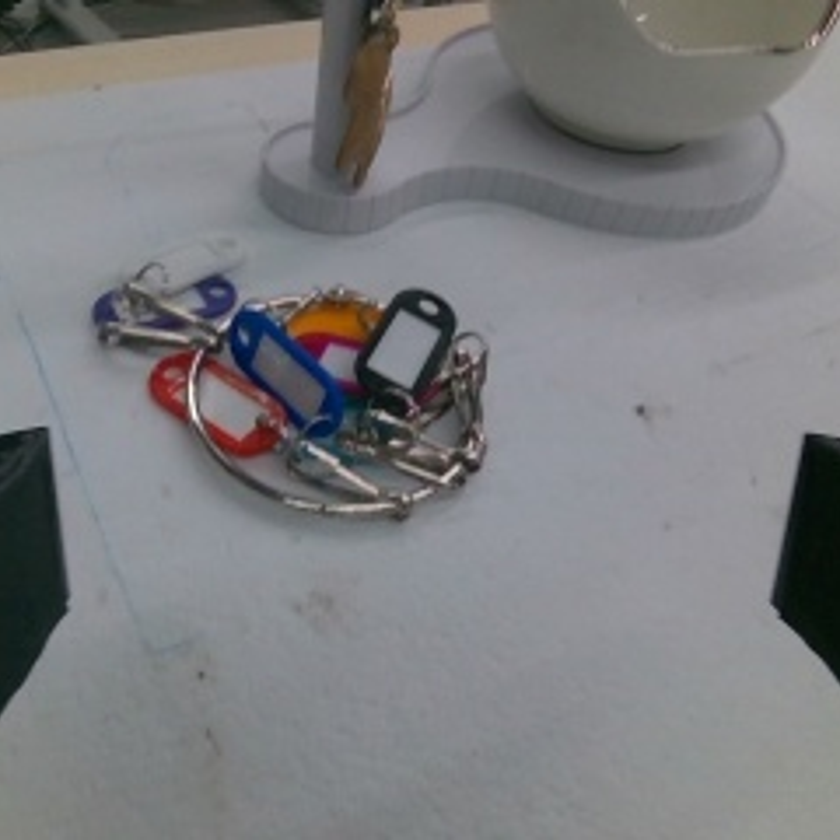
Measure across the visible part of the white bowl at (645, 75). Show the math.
True size ~ 10.5 cm
Opposite edges: (516, 75), (799, 75)
Size in the image = 799 - 516 = 283 px
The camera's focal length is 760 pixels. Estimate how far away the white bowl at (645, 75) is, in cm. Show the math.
Distance = focal length * true size / size in the image = 760 * 10.5 / 283 = 28.2 cm
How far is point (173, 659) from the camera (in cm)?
17.9
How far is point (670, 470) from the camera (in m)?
0.233
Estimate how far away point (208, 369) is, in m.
0.233
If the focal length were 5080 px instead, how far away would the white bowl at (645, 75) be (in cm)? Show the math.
Distance = focal length * true size / size in the image = 5080 * 10.5 / 283 = 188.5 cm
